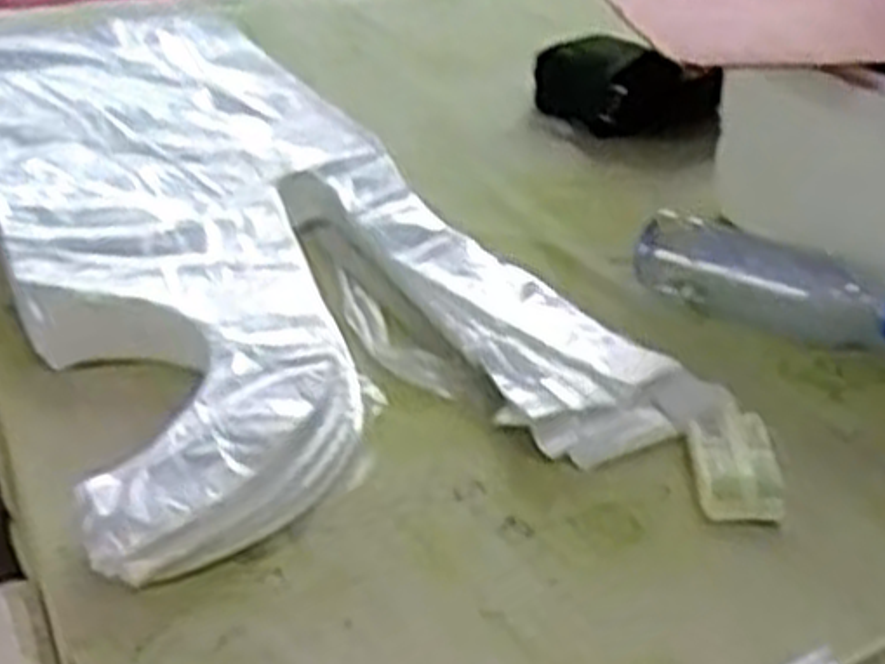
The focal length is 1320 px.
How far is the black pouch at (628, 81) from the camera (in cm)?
129.0
